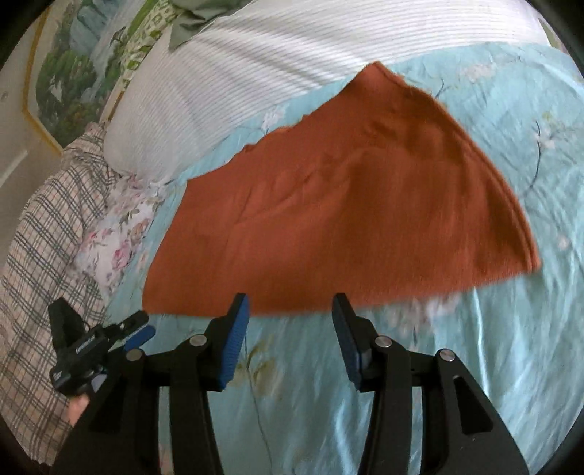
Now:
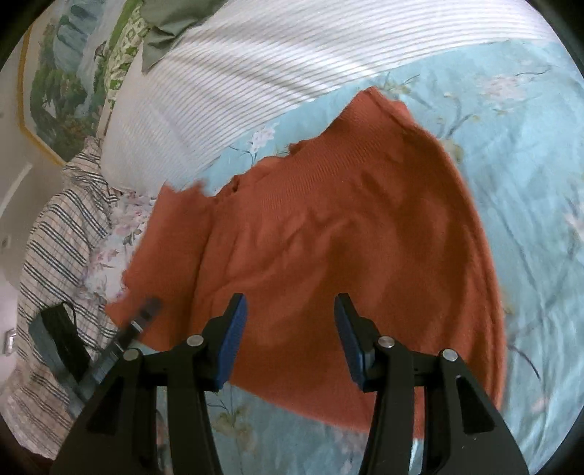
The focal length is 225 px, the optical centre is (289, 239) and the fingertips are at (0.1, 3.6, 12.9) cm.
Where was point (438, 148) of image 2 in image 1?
[433, 100]
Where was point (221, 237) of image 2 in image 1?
[235, 193]
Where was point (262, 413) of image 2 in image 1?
[290, 334]
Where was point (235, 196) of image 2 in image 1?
[248, 157]
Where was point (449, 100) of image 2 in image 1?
[435, 79]
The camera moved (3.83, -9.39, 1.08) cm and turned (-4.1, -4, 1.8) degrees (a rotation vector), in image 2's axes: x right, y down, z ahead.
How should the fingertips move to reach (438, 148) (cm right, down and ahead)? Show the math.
Same point in image 1: (433, 100)
Lens distortion: too large to triangulate
Depth: about 13.4 cm
Right of the camera: about 11.5 cm
Down from the camera: about -7.0 cm
Offset = (right, down, depth) - fingertips = (11.5, -7.0, 13.4) - (0.1, 3.6, 12.9) = (11.4, -10.6, 0.5) cm
Would the fingertips close on that exact spot? no
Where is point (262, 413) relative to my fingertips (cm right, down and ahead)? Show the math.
Same point in image 1: (290, 334)
Lens distortion: too large to triangulate
Depth: about 15.4 cm
Right of the camera: about -2.4 cm
Down from the camera: about 15.4 cm
Offset = (right, down, depth) - fingertips = (-2.4, 15.4, 15.4) - (0.1, 3.6, 12.9) = (-2.5, 11.8, 2.5) cm
Would the fingertips close on that exact spot? no
